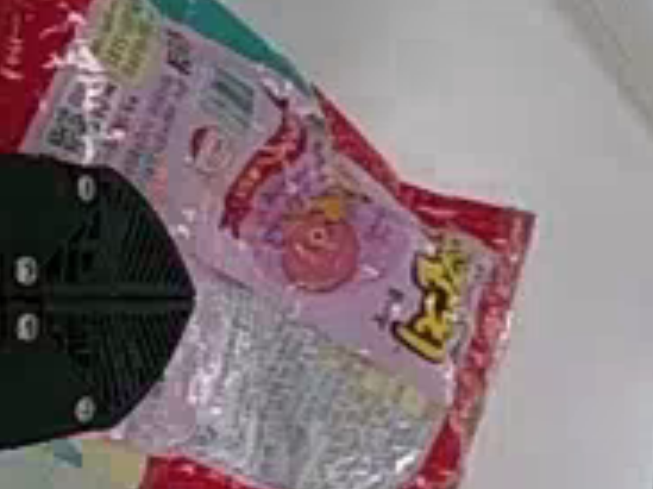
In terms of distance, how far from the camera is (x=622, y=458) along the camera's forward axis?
1.518 ft

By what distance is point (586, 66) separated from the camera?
0.490 meters

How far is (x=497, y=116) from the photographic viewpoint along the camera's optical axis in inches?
16.60

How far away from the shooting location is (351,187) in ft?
0.946

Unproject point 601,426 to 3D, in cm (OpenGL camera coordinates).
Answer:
(16.8, -11.1, -45.1)

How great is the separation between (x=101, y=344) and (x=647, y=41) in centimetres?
42.5

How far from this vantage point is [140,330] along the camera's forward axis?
21.6 cm

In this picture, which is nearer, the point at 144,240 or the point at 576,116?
the point at 144,240

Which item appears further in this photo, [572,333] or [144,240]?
[572,333]

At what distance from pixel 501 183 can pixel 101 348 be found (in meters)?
0.266

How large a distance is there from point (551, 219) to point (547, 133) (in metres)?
0.052

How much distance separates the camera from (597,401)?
0.452m

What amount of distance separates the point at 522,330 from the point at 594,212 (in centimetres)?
11.2

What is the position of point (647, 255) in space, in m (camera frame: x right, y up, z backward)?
(0.223, -0.007, -0.515)

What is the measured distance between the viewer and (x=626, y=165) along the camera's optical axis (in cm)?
50.9

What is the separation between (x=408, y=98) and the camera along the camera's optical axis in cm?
37.6

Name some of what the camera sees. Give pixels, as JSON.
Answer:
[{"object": "bag", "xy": [315, 251]}]
